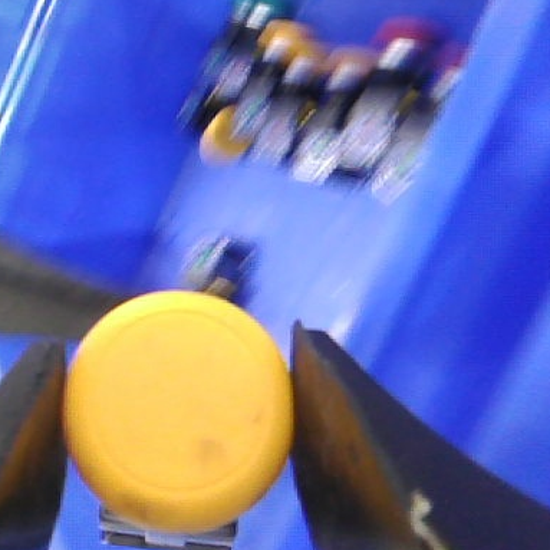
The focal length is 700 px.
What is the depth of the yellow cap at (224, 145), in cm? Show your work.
Physical span: about 3.6 cm
Edges: (213, 121), (231, 160)
Apparent span = sqrt((231 - 213)^2 + (160 - 121)^2) = 43 px
Distance from the camera = focal length * physical span / apparent span = 700 * 3.6 / 43 = 58.6 cm
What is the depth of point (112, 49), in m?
0.56
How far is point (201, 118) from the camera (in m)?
0.58
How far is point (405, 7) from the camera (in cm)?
46.1
